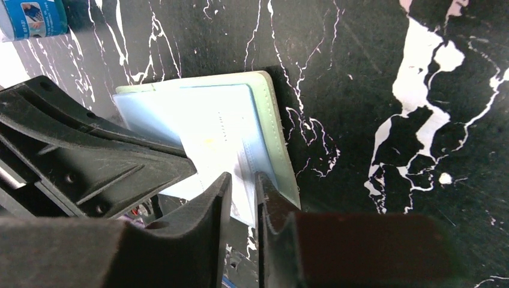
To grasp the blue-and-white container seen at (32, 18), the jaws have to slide left.
